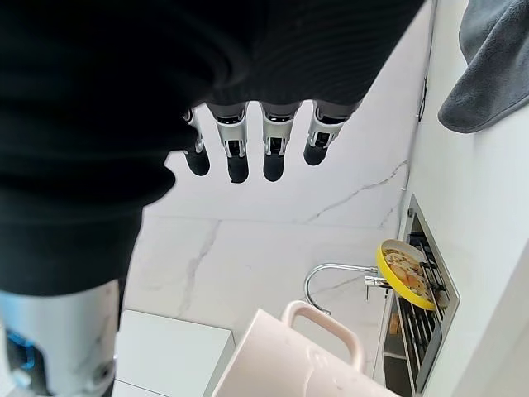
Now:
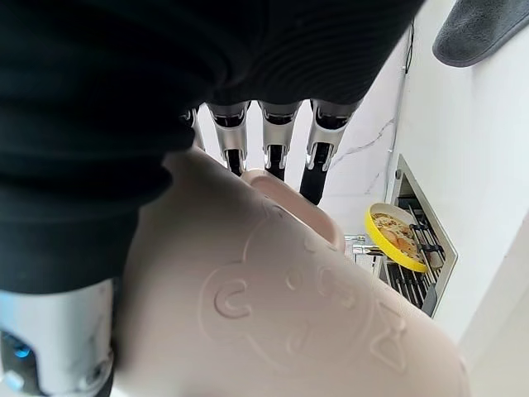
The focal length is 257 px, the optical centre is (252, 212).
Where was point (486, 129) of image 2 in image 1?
[484, 188]
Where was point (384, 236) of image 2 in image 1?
[394, 272]
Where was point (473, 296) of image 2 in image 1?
[471, 337]
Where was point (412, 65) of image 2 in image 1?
[424, 116]
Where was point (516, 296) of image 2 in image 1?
[508, 340]
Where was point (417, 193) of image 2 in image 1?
[427, 234]
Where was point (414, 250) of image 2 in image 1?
[423, 287]
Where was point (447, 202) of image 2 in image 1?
[452, 247]
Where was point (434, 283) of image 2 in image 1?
[440, 322]
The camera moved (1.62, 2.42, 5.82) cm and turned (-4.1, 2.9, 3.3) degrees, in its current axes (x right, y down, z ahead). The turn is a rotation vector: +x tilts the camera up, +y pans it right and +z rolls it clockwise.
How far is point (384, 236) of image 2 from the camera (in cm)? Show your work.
Same point in image 1: (394, 272)
Lens distortion: small
Corrected for the turn = (394, 272) rotated by (4.1, -2.9, -3.3) degrees = (378, 244)
Shift in y = 244 - 236 = 8 px, too small to triangulate
Depth ≈ 53.7 cm
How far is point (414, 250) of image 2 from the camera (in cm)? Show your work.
Same point in image 1: (423, 287)
Lens distortion: small
Corrected for the turn = (423, 287) rotated by (4.1, -2.9, -3.3) degrees = (406, 256)
Shift in x = 406 - 414 = -8 px, too small to triangulate
Depth ≈ 54.5 cm
